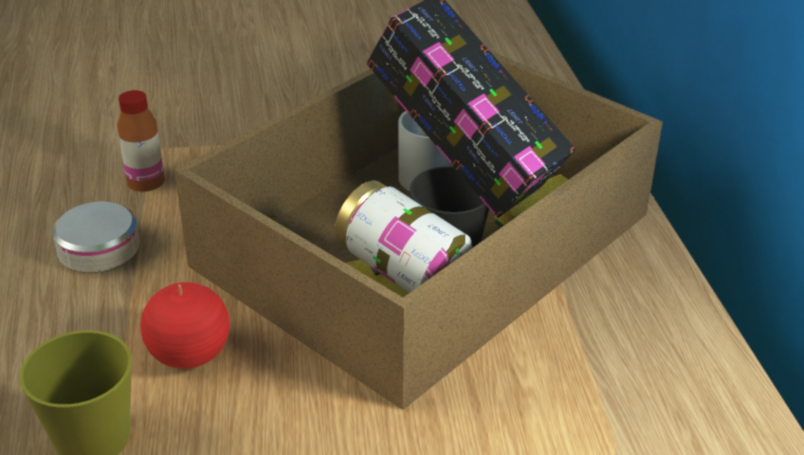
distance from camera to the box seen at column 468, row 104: 103.6 cm.
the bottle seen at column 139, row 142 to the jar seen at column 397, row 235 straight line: 36.7 cm.
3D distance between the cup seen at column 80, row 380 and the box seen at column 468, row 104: 43.0 cm.
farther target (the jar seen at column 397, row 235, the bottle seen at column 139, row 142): The bottle.
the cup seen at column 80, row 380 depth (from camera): 95.2 cm.
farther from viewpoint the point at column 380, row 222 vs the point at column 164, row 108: The point at column 164, row 108.
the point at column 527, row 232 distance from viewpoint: 101.8 cm.
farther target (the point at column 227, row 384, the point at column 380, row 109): The point at column 380, row 109.
